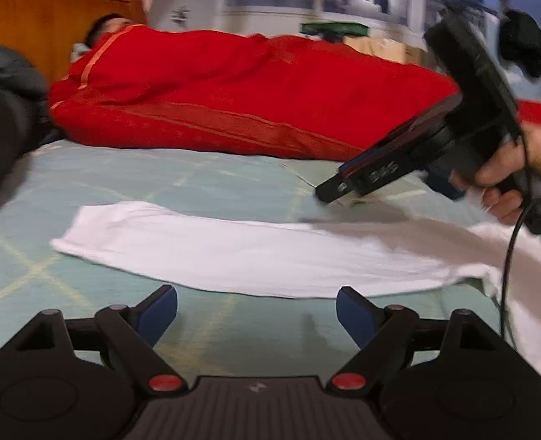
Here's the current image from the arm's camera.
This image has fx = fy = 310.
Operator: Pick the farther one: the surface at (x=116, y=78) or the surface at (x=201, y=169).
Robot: The surface at (x=116, y=78).
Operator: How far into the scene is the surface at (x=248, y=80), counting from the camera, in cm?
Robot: 60.4 cm.
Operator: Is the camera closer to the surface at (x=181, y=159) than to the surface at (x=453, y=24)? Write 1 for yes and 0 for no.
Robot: 0
